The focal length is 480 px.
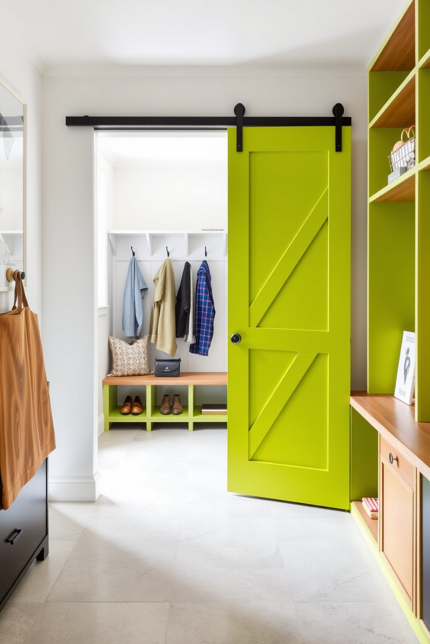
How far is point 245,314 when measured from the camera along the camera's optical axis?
9.04 ft

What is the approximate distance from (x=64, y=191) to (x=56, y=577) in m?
2.02

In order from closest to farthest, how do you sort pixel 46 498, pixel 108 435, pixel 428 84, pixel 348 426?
pixel 428 84 < pixel 46 498 < pixel 348 426 < pixel 108 435

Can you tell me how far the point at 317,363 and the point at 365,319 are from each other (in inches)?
15.5

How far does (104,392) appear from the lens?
4.34 m

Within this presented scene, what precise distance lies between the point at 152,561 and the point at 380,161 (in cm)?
232

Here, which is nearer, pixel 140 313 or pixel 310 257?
pixel 310 257

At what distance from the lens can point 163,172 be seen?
484 centimetres

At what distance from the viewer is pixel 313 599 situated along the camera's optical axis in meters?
1.88

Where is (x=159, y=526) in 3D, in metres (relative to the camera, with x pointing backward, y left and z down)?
(-2.51, 0.29, 1.08)

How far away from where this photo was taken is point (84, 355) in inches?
111

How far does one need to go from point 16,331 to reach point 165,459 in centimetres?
203

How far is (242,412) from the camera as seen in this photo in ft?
9.15

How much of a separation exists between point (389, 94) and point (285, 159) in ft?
2.10

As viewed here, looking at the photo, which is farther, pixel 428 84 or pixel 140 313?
pixel 140 313

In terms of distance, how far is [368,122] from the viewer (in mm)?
2680

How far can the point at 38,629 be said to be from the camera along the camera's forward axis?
5.63 feet

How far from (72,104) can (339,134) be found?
5.06ft

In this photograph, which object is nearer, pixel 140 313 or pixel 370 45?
pixel 370 45

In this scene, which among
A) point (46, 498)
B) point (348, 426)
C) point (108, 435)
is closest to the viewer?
point (46, 498)

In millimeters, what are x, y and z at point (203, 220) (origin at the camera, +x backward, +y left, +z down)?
(-4859, 113, -1037)

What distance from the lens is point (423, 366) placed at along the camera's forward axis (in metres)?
1.93

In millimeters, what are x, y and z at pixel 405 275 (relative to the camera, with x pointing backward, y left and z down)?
(-2592, -1035, -256)
